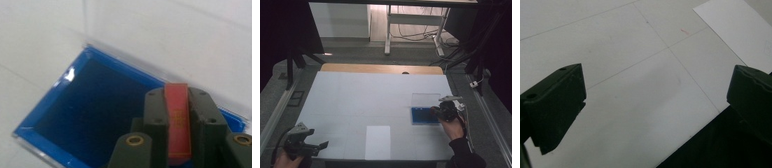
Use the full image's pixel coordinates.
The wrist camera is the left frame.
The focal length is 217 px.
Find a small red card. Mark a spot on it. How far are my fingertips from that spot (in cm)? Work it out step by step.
Where the fingertips would meet: pixel (173, 106), depth ~ 11.2 cm
Small red card: pixel (177, 124), depth ~ 9.5 cm
Ahead = object depth - fingertip depth = 9.5 - 11.2 = -1.7 cm
Right of the fingertips ~ 0.1 cm
Down from the fingertips ~ 0.7 cm
Total distance = sqrt(ahead**2 + right**2 + down**2) = sqrt((-1.7)**2 + 0.1**2 + 0.7**2) = 1.8 cm
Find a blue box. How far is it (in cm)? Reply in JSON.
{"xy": [94, 109], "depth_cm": 15.1}
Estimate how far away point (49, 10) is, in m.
0.214
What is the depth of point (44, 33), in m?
0.201
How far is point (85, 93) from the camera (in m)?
0.156
